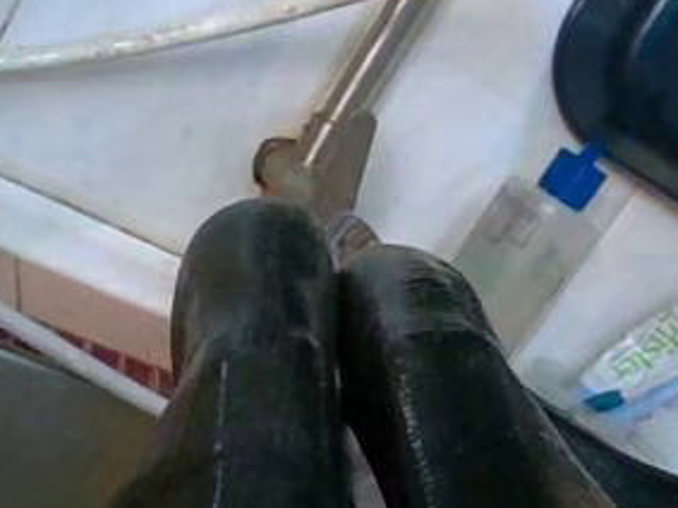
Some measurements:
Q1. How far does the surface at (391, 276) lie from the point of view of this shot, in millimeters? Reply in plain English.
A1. The camera is 90 mm from the surface at (391, 276).

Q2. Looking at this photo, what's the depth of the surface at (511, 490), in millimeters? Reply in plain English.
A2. That's 63 mm.

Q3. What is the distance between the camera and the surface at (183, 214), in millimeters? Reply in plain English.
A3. I'd estimate 530 mm.

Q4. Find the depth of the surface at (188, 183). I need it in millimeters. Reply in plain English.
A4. The camera is 524 mm from the surface at (188, 183).

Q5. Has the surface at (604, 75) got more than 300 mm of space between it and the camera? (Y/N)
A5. Y

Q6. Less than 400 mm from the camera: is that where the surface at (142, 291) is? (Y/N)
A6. N

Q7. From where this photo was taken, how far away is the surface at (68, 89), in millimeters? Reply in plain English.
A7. 479 mm from the camera.

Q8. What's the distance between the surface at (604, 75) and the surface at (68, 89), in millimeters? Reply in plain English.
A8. Around 294 mm, point to point.

